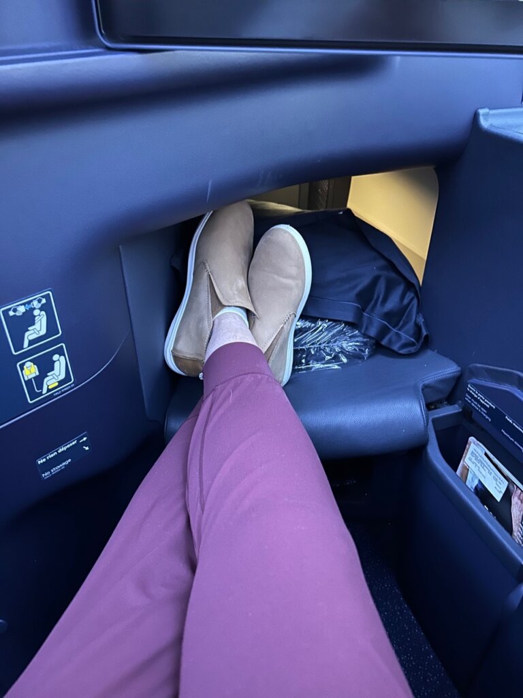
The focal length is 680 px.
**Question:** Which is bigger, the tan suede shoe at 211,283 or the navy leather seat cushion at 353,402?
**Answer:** The navy leather seat cushion

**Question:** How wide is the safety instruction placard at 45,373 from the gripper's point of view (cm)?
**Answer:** Roughly 6.3 centimetres

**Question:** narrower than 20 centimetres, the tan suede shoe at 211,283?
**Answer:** Yes

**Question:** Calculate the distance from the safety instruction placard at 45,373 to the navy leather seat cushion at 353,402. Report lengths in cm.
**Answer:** Roughly 43.0 centimetres

